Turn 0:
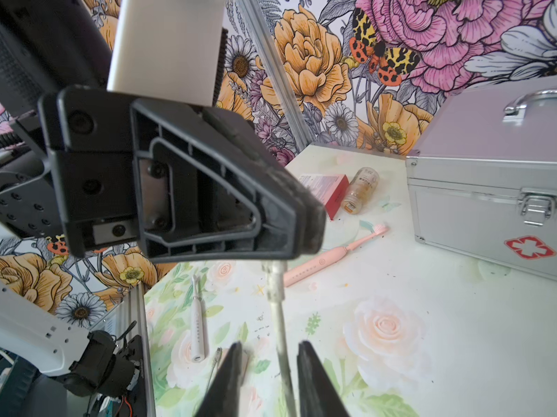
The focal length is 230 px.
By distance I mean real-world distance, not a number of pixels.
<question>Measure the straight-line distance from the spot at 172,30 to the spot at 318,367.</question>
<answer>13.7 cm</answer>
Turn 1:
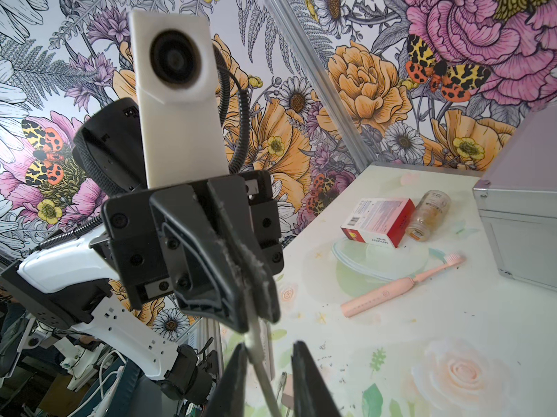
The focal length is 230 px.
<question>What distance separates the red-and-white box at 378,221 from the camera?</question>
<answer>53.1 cm</answer>
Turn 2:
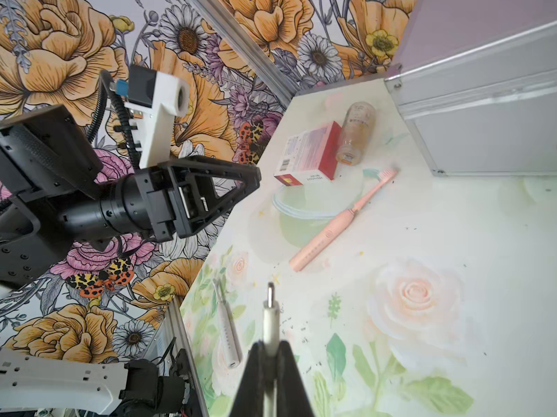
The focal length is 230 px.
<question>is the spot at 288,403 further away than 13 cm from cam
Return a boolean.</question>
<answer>false</answer>
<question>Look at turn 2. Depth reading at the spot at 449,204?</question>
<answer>30.2 cm</answer>
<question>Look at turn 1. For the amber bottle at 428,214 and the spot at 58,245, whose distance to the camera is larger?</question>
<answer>the amber bottle at 428,214</answer>
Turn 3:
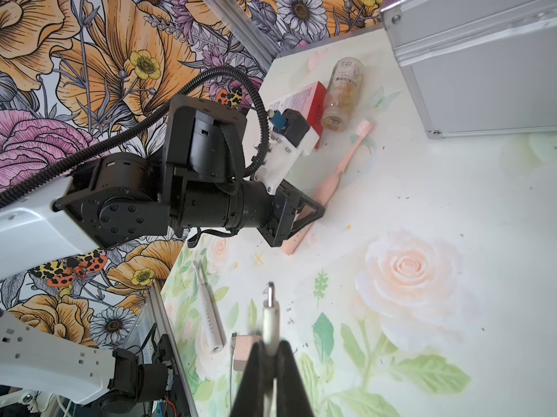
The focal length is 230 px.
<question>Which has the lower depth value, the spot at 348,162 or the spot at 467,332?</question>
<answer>the spot at 467,332</answer>
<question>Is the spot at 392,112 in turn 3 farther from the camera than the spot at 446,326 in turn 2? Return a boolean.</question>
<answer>true</answer>
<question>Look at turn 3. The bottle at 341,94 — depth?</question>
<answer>37.6 cm</answer>
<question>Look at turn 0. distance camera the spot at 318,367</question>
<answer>7.6 cm</answer>
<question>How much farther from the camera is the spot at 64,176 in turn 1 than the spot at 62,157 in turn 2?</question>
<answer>42.2 cm</answer>
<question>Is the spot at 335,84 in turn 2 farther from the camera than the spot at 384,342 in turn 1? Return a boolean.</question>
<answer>true</answer>
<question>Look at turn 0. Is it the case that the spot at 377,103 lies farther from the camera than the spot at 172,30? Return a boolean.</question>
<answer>true</answer>
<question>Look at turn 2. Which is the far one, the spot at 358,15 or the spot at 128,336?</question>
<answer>the spot at 128,336</answer>
